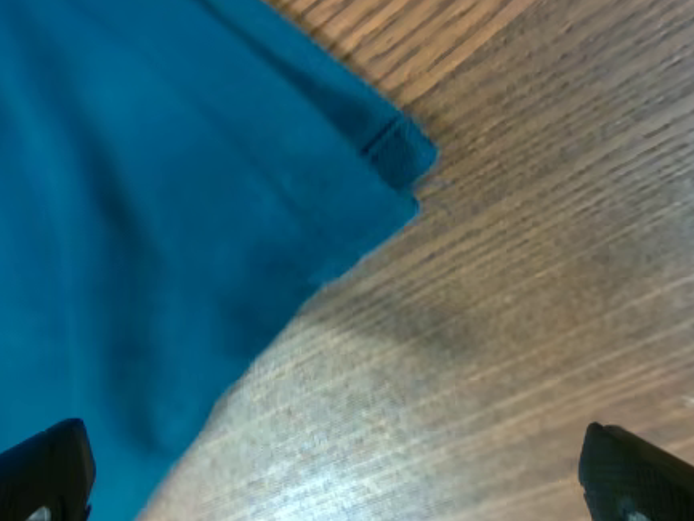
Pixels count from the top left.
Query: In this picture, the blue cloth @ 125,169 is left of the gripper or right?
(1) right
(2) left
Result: 2
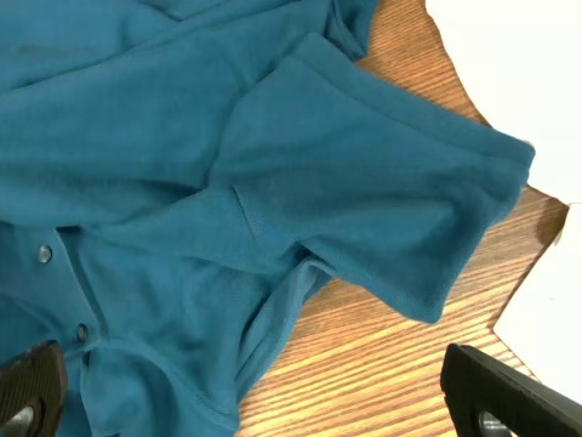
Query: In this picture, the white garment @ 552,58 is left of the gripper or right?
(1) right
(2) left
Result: 1
